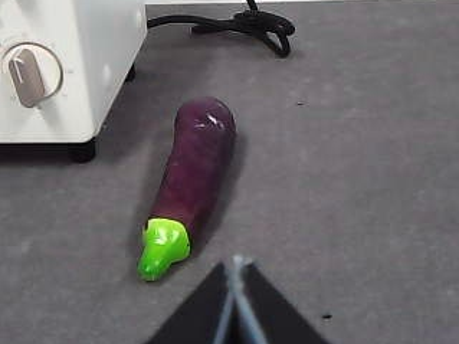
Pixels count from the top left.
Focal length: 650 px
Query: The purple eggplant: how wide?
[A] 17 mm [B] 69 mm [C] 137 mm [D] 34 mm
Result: D
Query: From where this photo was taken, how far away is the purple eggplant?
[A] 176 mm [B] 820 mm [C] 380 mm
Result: C
